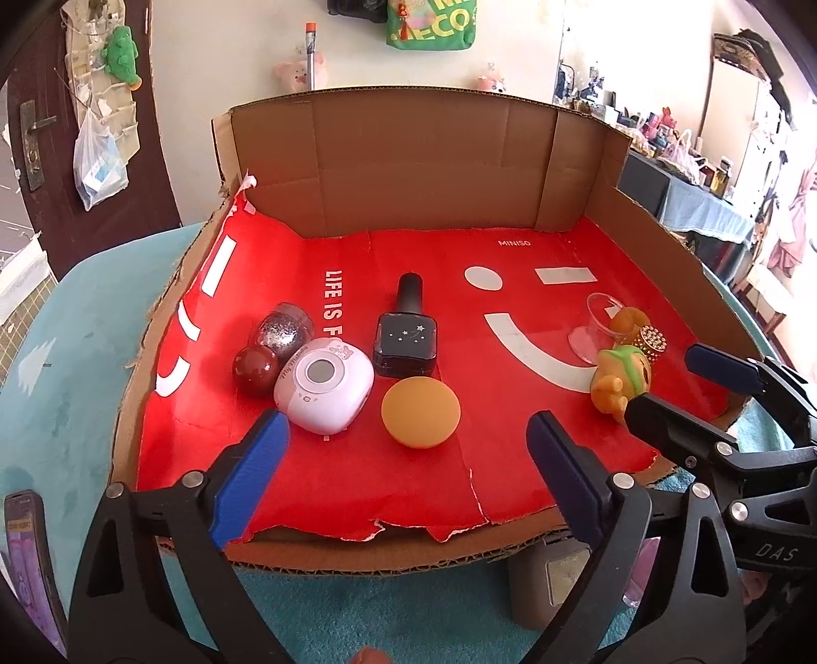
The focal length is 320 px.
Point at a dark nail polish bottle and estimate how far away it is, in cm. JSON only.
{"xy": [407, 335], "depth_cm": 17.4}
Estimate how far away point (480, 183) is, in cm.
26.7
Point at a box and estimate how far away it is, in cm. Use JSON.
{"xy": [333, 158], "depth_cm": 23.1}
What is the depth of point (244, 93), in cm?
86.3
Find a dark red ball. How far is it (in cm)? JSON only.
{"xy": [256, 367], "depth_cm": 14.9}
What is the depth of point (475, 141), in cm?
23.6
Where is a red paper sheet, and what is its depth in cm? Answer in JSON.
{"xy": [353, 482], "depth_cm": 13.6}
